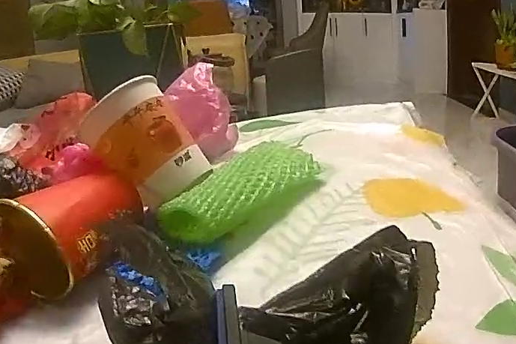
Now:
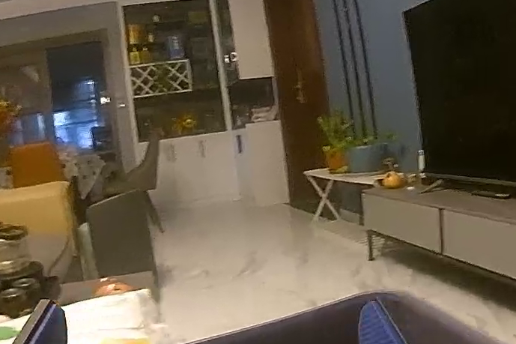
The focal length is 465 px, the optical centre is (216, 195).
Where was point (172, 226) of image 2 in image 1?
[331, 98]
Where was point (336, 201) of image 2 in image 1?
[496, 100]
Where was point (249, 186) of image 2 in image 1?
[409, 71]
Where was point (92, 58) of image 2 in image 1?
out of view
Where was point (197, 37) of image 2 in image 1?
out of view
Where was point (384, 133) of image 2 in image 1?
out of view
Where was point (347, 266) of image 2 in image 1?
hidden
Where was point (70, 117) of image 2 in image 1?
out of view
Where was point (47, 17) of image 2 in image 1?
out of view
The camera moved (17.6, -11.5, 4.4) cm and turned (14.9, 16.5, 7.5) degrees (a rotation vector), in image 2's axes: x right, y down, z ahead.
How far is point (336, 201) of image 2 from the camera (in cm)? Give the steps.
Same point in image 1: (496, 100)
Lens distortion: too large to triangulate
Estimated depth: about 337.7 cm
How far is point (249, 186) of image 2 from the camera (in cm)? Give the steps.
Same point in image 1: (409, 71)
Lens distortion: too large to triangulate
Estimated depth: about 476.2 cm
